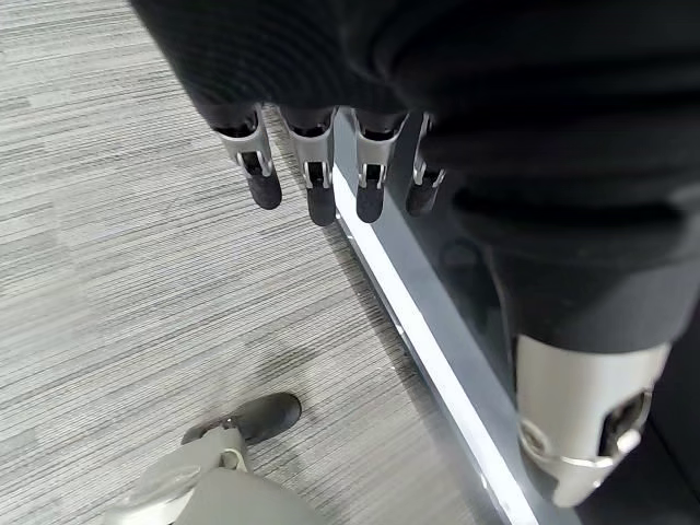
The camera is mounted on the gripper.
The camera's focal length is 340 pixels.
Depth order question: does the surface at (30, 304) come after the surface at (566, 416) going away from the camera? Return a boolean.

true

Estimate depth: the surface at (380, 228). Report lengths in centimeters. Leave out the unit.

50.5

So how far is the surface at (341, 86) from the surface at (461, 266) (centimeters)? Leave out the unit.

47.4

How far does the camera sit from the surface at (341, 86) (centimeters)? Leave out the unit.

6.7

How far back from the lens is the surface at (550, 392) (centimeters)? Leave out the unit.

6.9

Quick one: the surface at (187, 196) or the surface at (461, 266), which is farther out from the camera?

surface at (187, 196)

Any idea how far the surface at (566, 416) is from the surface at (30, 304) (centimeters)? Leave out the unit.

67.3

